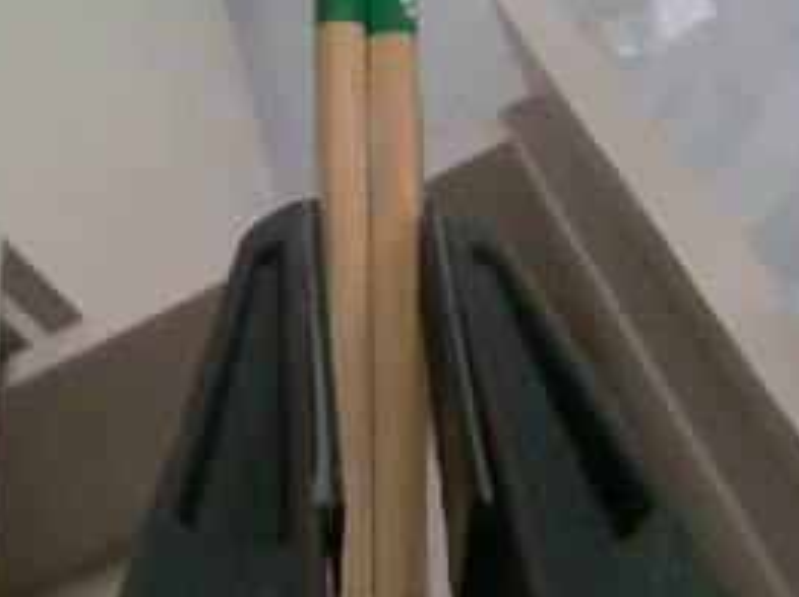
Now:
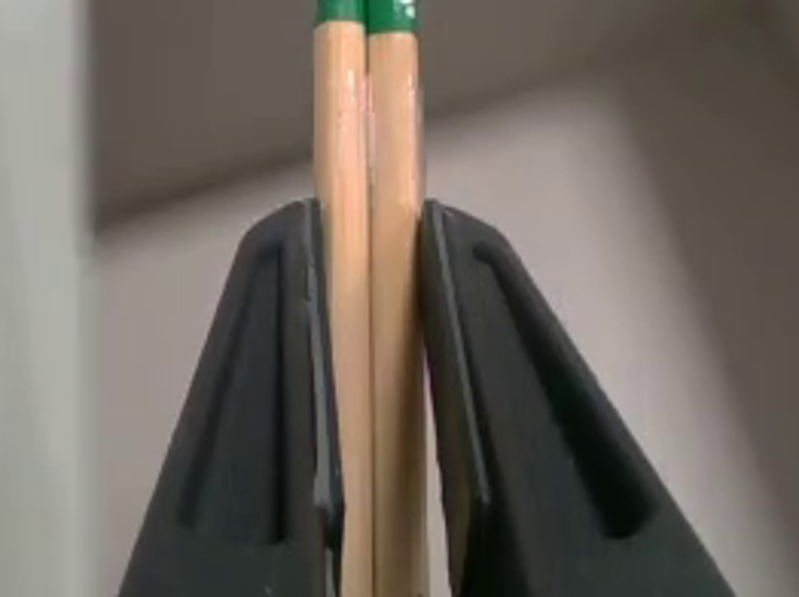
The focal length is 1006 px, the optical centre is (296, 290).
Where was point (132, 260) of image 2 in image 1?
out of view
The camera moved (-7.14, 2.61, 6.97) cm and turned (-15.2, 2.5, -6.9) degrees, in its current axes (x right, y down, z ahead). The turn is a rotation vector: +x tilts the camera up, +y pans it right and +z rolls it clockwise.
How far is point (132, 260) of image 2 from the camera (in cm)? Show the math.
In image 1: out of view, so can't triangulate
Depth by eye ≈ 41.4 cm
